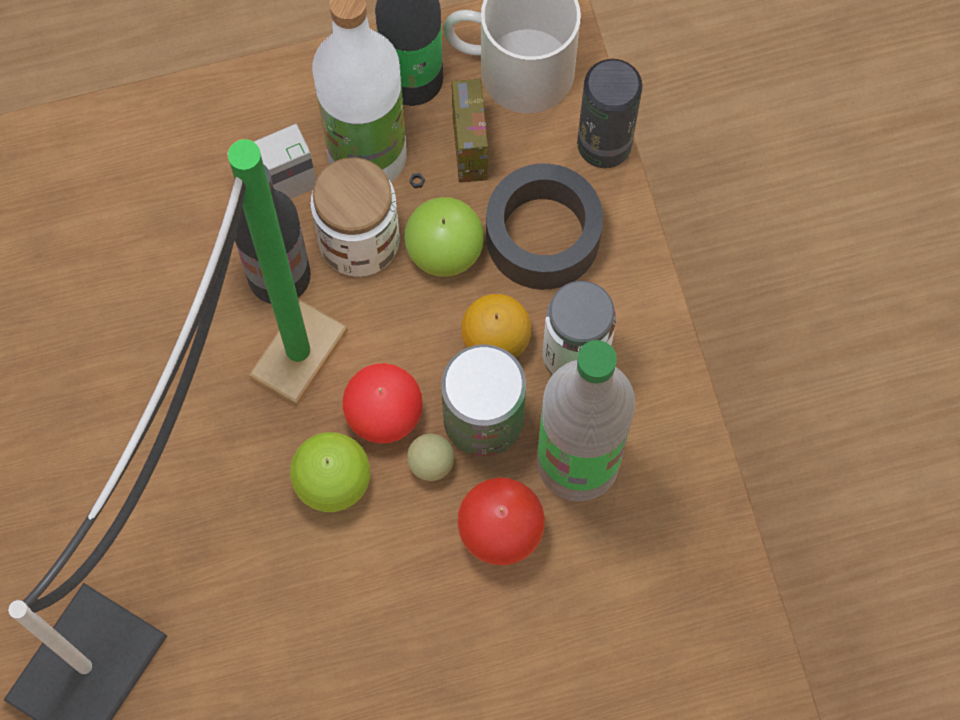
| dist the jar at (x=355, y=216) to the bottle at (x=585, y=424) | 0.3 m |
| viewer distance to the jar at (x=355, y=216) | 1.7 m |
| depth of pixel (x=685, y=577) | 1.8 m |
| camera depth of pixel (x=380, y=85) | 1.7 m |
